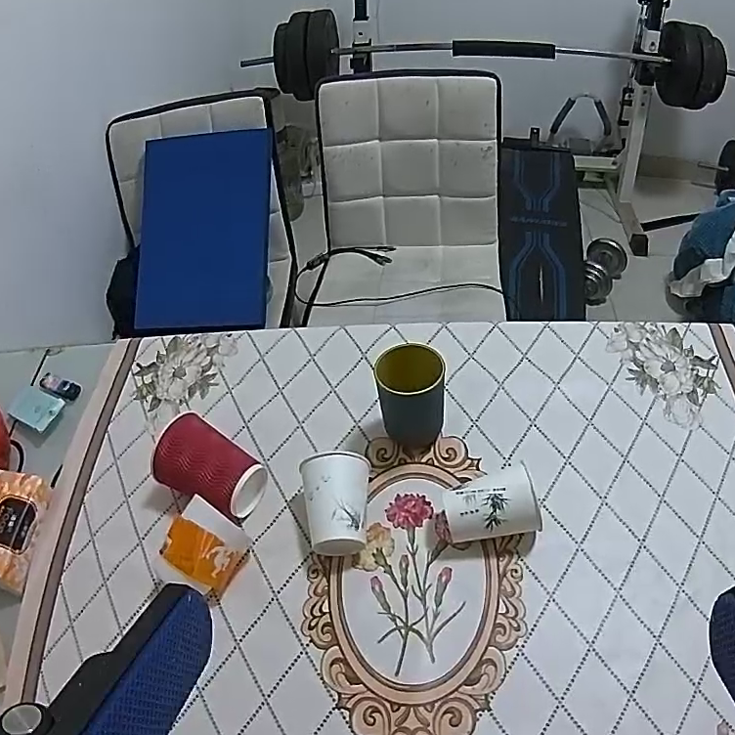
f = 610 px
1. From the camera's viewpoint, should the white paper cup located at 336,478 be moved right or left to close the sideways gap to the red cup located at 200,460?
left
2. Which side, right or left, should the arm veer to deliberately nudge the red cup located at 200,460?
left
